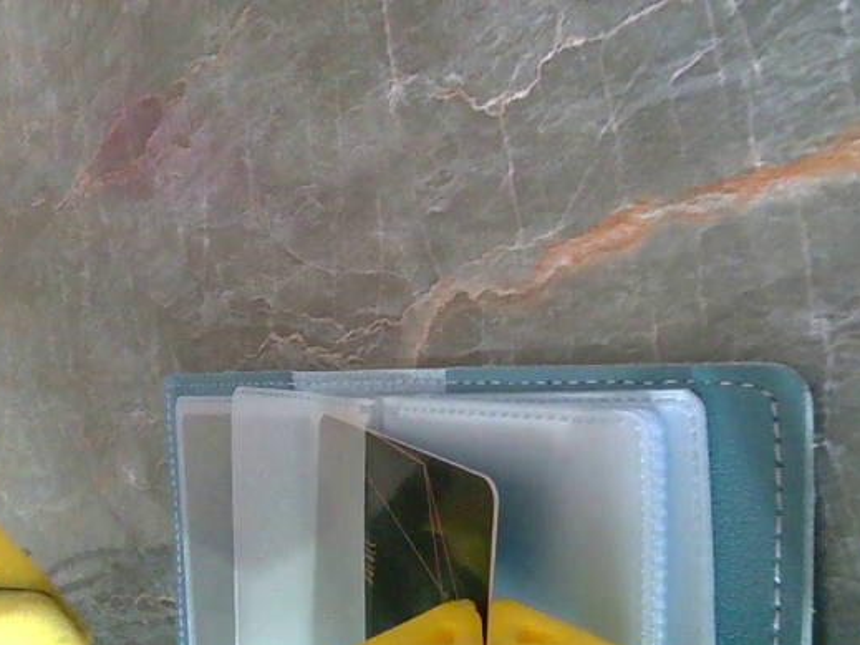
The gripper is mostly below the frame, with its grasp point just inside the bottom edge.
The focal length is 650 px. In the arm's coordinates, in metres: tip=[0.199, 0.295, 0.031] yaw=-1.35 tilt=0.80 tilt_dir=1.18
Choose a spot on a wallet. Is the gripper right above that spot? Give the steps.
Wallet: at (653, 484)
Going straight down, the gripper lands at: (555, 605)
Gap right in the picture: about 0.021 m
Gap up in the picture: about 0.023 m
Picture right, in the arm's axes = (cos(yaw), sin(yaw)) = (cos(-1.35), sin(-1.35)) = (0.219, -0.976)
Picture up, in the arm's axes = (-sin(yaw), cos(yaw)) = (0.976, 0.219)
Move = gap right * picture right + gap up * picture up = 0.021 * (0.219, -0.976) + 0.023 * (0.976, 0.219) = (0.027, -0.015) m
Goal = tip + move = (0.199, 0.295) + (0.027, -0.015) = (0.226, 0.280) m
Length of the move = sqrt(0.027^2 + (-0.015)^2) = 0.031 m
Lined up (within 0.02 m)? 0.031 >= 0.02, so no
